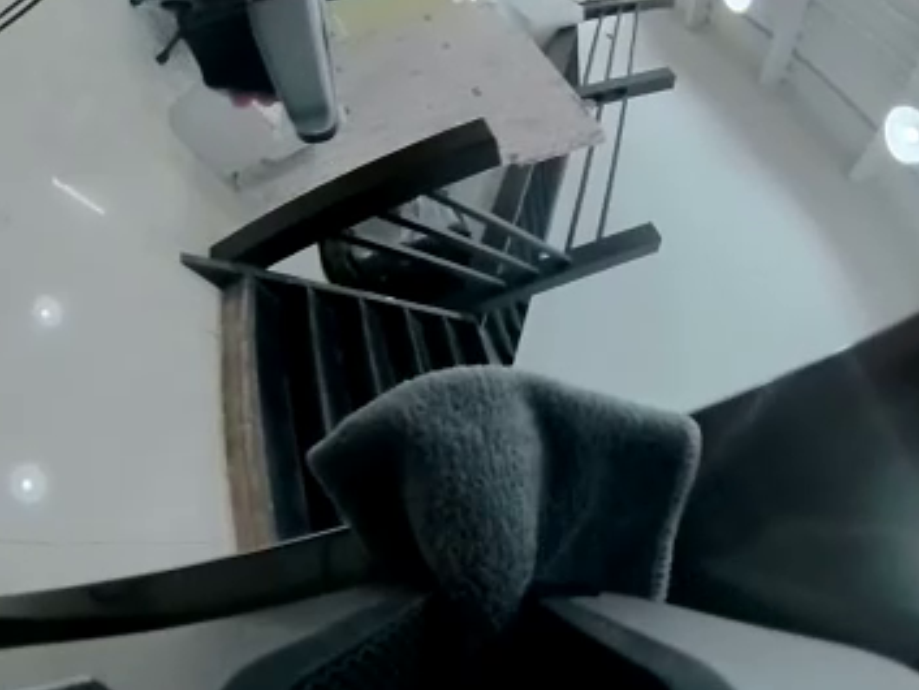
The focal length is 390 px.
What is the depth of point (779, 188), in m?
3.348
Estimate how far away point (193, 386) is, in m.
1.228
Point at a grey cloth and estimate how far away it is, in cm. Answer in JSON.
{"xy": [485, 483], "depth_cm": 10.4}
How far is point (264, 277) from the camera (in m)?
1.554
